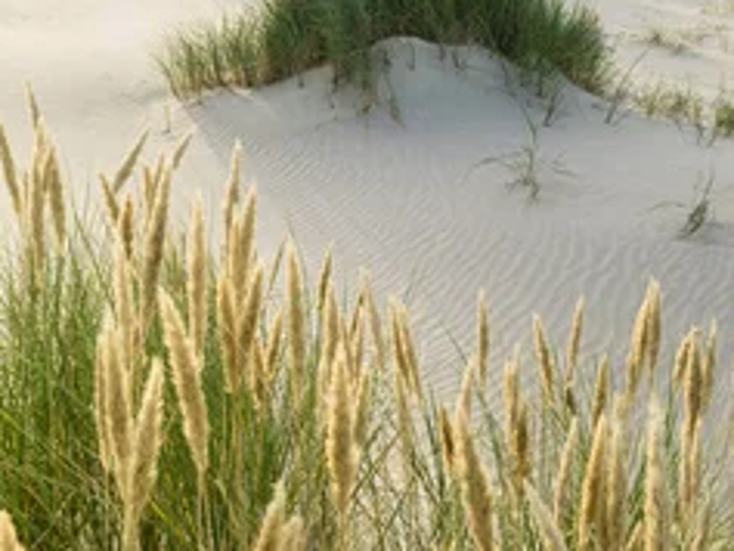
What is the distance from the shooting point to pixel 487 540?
1.05m

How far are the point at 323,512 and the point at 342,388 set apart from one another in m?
0.76

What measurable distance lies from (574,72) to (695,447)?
5627mm

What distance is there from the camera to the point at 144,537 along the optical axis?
157cm

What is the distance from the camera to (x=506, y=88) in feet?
20.7

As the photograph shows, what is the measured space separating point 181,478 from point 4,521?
961 millimetres

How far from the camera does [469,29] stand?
660 cm

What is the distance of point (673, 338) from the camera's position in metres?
3.80

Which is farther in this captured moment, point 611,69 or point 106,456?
point 611,69

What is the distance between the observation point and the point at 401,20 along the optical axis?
6.66 m

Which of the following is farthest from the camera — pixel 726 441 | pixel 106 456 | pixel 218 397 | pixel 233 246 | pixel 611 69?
pixel 611 69

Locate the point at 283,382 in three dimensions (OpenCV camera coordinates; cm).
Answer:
(-19, 23, 213)

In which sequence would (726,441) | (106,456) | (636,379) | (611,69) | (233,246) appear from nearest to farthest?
(106,456) < (233,246) < (636,379) < (726,441) < (611,69)

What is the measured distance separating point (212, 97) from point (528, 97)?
2124 millimetres

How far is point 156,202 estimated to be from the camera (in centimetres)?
143

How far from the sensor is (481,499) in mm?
979

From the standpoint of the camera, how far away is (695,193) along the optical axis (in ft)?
16.0

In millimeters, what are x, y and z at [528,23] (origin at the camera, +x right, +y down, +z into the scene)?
(1093, -1754, 6563)

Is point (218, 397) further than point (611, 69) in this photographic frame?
No

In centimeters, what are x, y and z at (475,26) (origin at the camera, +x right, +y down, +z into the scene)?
(74, -175, 659)

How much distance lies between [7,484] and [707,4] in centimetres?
1362

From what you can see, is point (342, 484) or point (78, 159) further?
point (78, 159)

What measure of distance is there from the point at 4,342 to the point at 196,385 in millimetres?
1127
